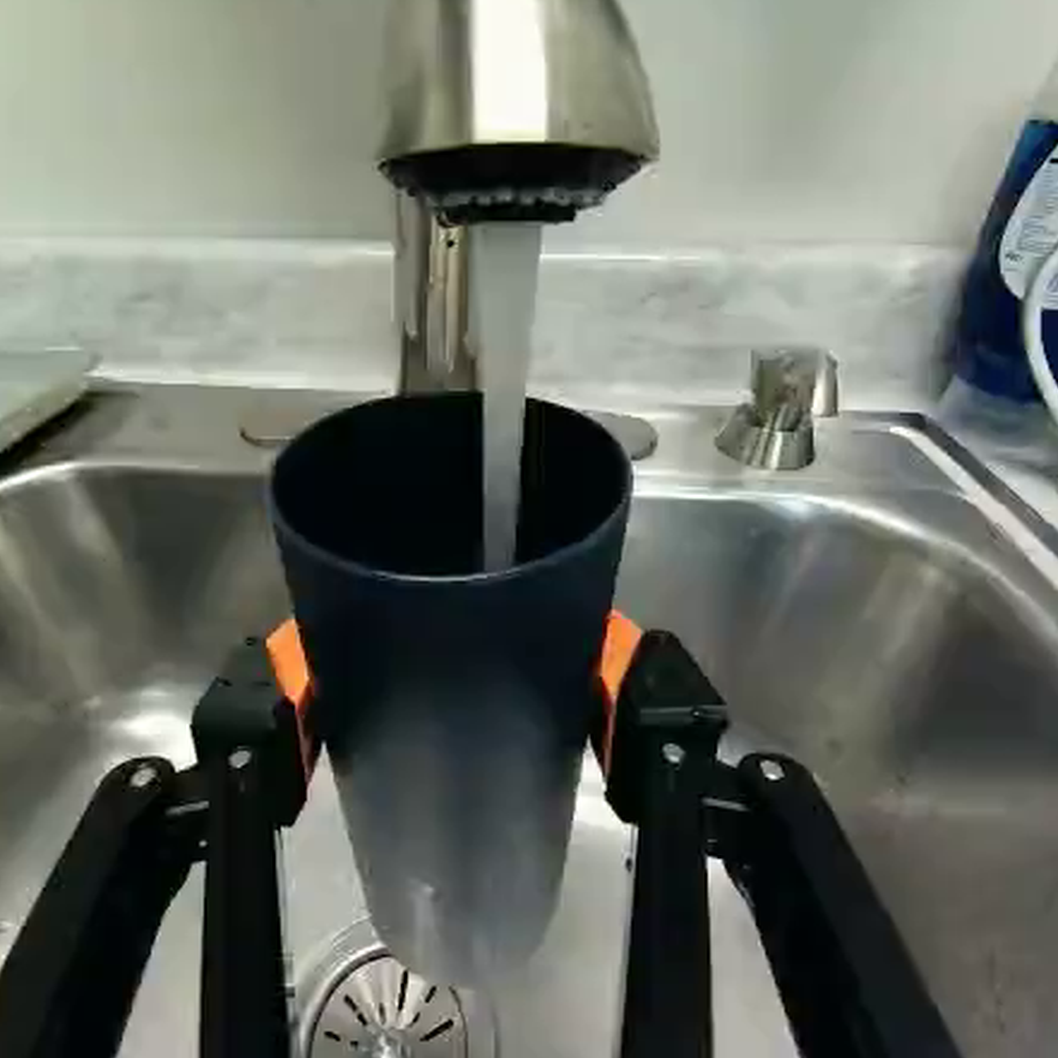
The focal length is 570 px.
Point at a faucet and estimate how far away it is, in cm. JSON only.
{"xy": [517, 82], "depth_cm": 8.9}
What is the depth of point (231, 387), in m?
0.420
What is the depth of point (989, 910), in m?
0.234
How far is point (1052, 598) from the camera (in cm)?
23.9
